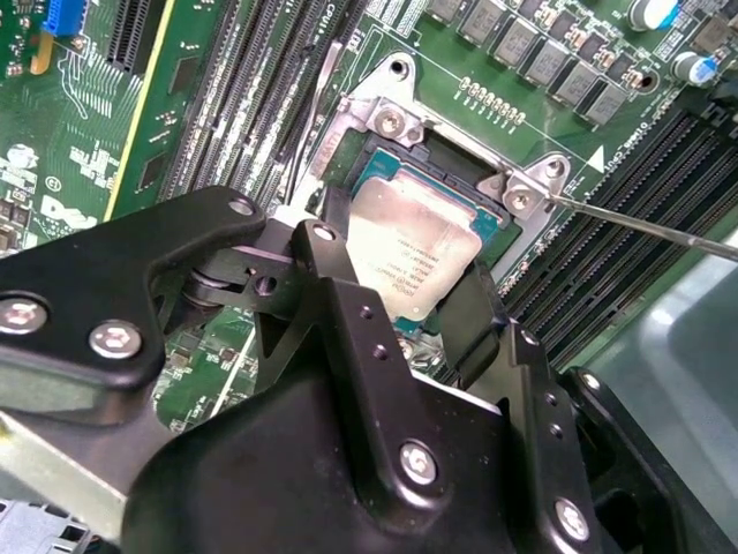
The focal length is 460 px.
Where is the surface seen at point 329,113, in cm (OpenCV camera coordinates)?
(-1.1, -4.7, 13.5)

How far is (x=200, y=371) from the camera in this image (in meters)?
0.193

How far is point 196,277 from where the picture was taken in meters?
0.100

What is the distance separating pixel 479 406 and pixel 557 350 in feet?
0.315

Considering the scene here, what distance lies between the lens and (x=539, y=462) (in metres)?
0.075

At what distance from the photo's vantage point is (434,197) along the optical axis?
139 millimetres

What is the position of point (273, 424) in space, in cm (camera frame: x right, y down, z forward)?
(-1.3, 2.1, 6.4)

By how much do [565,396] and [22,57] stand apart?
0.157m

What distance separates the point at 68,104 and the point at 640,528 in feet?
0.606

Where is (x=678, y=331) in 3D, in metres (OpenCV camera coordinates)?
(0.105, 0.020, 0.153)

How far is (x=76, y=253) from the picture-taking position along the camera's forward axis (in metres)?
0.072

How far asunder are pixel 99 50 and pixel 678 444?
20.5 centimetres

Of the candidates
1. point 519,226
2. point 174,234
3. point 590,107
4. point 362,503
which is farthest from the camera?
point 519,226

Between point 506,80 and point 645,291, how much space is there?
8.9 centimetres

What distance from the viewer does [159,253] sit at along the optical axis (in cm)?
8.1

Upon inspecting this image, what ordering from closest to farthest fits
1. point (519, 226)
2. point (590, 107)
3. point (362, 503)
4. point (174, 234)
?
point (362, 503), point (174, 234), point (590, 107), point (519, 226)

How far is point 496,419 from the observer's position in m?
0.090

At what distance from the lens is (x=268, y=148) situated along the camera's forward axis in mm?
141

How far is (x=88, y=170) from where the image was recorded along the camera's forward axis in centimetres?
15.0

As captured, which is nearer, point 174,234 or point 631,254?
point 174,234

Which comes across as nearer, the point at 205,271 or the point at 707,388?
the point at 205,271

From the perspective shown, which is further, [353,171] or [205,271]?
[353,171]

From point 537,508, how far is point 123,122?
0.149 metres
